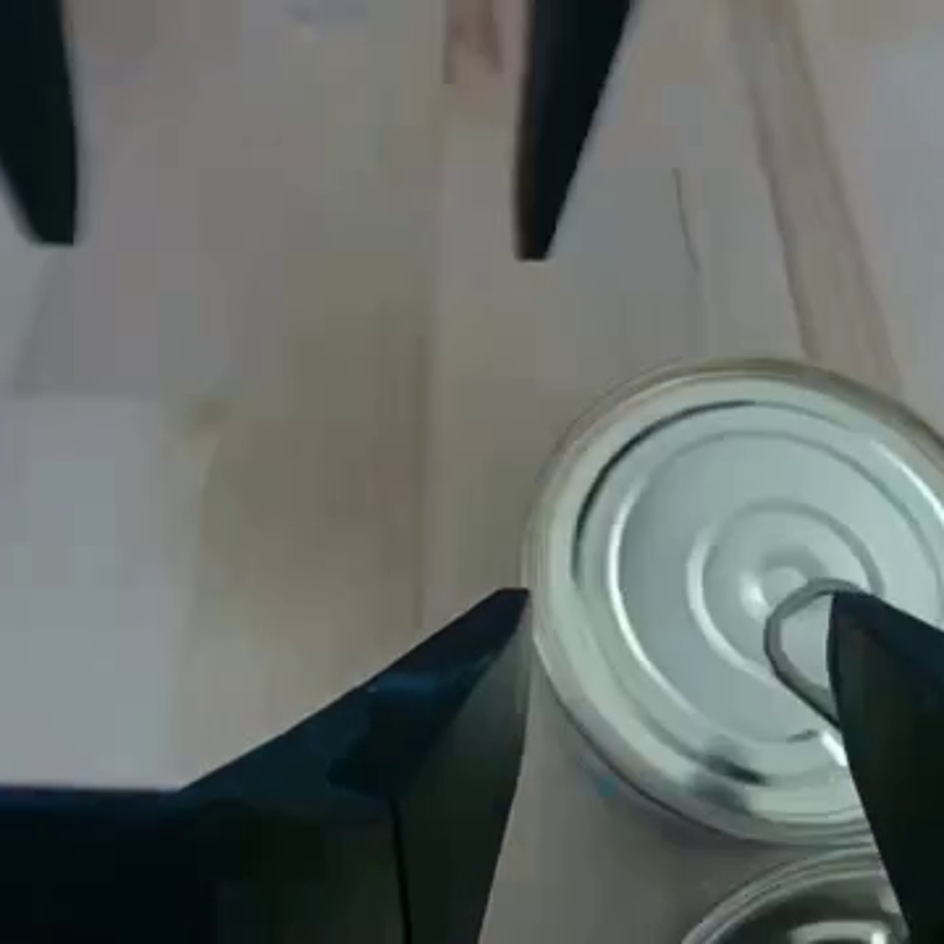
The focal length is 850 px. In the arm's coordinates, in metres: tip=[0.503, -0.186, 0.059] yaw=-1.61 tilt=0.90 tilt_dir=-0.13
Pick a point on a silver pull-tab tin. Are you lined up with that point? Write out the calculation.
Silver pull-tab tin: at (772, 617)
Going straight down, the gripper lands at: (635, 683)
Error right in the image ≈ 0.023 m
Error up in the image ≈ 0.011 m
Image right, in the arm's axes = (cos(yaw), sin(yaw)) = (cos(-1.61), sin(-1.61)) = (-0.039, -0.999)
Image up, in the arm's axes = (-sin(yaw), cos(yaw)) = (0.999, -0.039)
Move = error right × image right + error up × image up = 0.023 × (-0.039, -0.999) + 0.011 × (0.999, -0.039) = (0.010, -0.023) m
Target = tip + move = (0.503, -0.186) + (0.010, -0.023) = (0.513, -0.209) m
Length of the move = √(0.010² + (-0.023)²) = 0.025 m
Lined up (within 0.02 m)? 0.025 ≥ 0.02, so no
